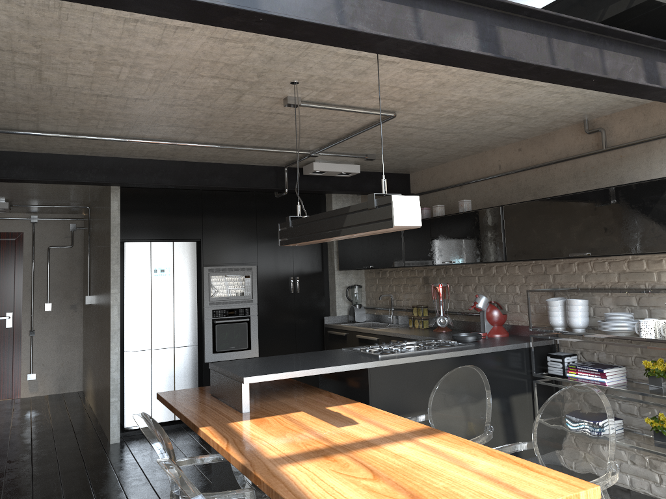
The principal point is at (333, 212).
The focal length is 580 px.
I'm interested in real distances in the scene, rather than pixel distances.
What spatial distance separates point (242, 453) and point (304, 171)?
3080mm

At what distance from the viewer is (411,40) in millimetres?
1986

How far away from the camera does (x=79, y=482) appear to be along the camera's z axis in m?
4.30

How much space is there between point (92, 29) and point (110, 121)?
140 centimetres

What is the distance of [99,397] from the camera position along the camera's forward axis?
20.2 feet

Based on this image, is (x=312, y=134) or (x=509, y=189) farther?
(x=509, y=189)

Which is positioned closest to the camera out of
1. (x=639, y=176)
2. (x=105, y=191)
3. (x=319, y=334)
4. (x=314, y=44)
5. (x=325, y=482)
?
(x=325, y=482)

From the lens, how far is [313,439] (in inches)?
102

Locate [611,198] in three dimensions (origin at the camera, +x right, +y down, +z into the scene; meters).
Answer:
(1.68, -0.08, 3.46)

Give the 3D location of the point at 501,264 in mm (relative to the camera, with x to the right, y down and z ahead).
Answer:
(1407, 439, 4799)

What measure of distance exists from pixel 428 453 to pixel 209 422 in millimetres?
1206

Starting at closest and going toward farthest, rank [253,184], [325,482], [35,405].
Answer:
[325,482] < [253,184] < [35,405]

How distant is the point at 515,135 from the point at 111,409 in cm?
431

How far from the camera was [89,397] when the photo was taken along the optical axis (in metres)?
7.11

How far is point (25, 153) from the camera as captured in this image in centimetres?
433

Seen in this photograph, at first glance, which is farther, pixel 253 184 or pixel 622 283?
pixel 253 184

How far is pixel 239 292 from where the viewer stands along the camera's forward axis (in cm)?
616

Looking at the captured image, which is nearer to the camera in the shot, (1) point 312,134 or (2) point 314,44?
(2) point 314,44

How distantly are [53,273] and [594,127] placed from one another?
7119mm

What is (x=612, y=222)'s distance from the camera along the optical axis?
3454 mm

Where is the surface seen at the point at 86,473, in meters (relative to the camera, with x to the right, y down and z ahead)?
(-1.93, 2.04, 4.50)

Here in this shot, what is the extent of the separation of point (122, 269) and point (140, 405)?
1.33 metres

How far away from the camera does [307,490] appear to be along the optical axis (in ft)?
6.45
